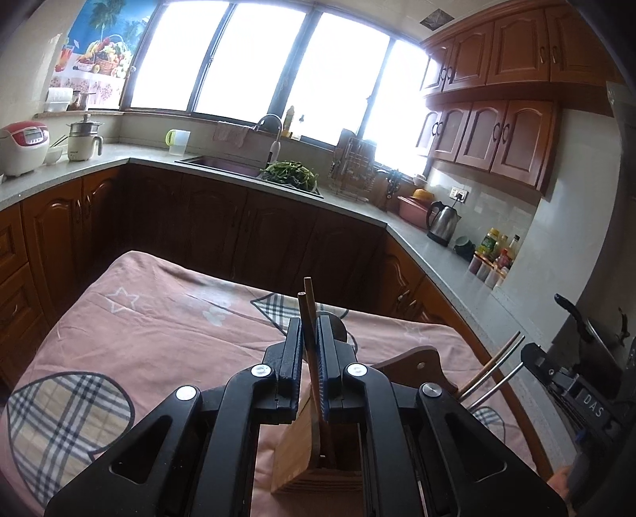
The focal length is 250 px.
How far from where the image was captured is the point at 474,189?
1.248 meters

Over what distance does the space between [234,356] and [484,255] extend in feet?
4.018

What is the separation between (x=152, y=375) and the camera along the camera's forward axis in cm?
22.9

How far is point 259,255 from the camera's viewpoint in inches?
50.04

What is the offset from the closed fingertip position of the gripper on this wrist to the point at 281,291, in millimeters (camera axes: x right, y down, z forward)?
(-140, 137, 1241)

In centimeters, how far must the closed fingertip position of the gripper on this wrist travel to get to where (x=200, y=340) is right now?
24.2

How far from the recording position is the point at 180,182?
41.48 inches

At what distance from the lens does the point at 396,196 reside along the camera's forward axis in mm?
1597

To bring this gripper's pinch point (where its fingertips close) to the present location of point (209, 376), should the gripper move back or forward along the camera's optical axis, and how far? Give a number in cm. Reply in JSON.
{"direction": "forward", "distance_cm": 13.3}

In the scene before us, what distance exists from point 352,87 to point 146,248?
1.817 m

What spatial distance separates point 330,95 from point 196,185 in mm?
1225

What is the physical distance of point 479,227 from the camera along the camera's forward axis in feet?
3.807

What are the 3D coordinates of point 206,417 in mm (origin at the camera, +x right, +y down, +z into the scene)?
(-31, 49, 61)

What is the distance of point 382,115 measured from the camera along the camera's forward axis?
161.6 cm

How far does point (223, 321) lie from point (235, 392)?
0.313m

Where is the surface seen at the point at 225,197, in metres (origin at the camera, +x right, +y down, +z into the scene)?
(-0.385, -0.306, 1.113)

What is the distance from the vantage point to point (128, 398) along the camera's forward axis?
0.187 metres

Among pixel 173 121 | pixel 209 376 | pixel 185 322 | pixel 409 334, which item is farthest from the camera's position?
pixel 173 121

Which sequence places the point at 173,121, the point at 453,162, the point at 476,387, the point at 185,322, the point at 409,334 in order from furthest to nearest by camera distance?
the point at 173,121, the point at 453,162, the point at 409,334, the point at 185,322, the point at 476,387

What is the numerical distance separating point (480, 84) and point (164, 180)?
1.654 meters

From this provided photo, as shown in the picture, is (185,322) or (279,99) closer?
(185,322)

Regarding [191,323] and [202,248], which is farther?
[202,248]

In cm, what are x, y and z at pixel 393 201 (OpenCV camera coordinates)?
(60.6, -41.3, 159.3)

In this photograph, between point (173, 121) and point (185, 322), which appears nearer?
point (185, 322)

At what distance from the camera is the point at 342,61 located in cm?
141.0

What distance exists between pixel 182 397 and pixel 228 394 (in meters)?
0.015

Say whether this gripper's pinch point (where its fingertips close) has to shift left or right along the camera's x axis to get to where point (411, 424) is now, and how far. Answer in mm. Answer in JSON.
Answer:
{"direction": "right", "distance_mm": 33}
